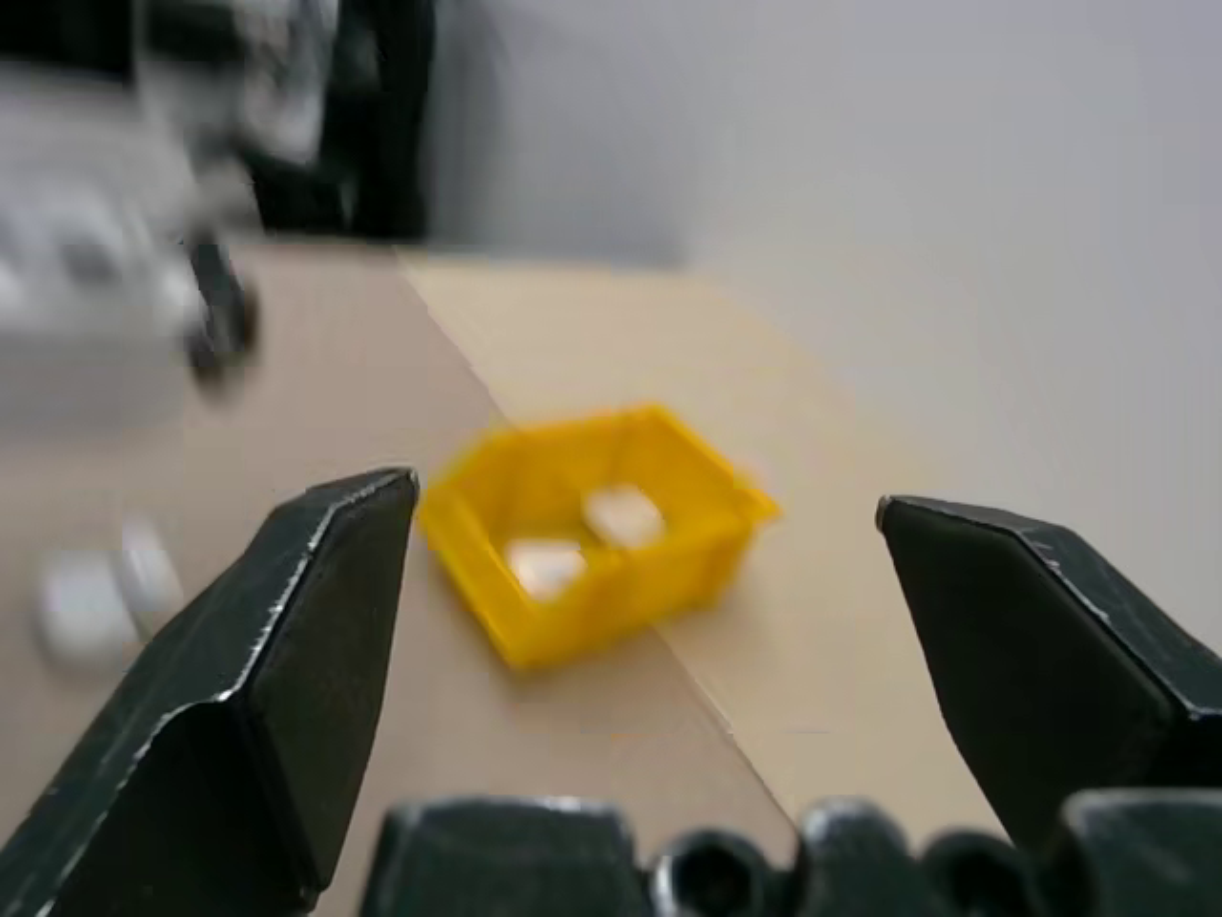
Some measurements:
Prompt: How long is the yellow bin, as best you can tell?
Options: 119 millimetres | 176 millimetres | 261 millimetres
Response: 176 millimetres

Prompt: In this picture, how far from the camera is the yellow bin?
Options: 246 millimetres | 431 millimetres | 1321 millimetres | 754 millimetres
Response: 431 millimetres

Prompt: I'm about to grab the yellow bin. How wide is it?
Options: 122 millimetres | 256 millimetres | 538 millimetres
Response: 122 millimetres

